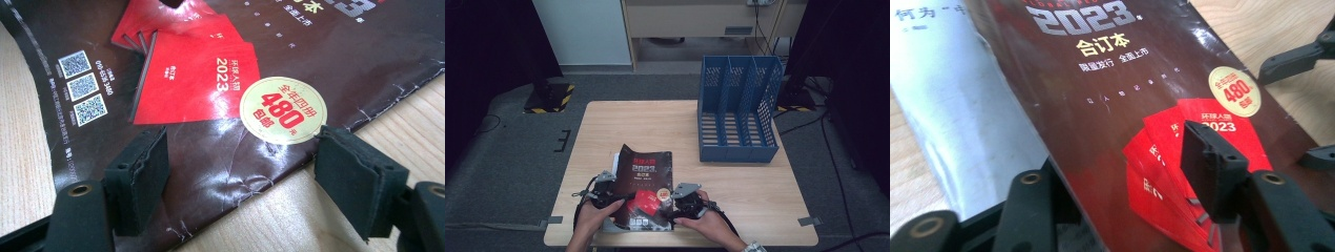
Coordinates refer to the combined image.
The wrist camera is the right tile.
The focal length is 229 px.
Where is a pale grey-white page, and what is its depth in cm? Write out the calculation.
Position in the image: (953, 114)
Endpoints: (907, 120), (1000, 74)
Apparent size = √((1000 - 907)² + (120 - 74)²) = 104 px
Physical size ≈ 4.7 cm
Distance = focal length · physical size / apparent size = 229 · 4.7 / 104 = 10.3 cm
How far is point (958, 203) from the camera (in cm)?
9.7
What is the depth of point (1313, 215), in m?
0.051
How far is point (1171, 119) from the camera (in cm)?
13.8
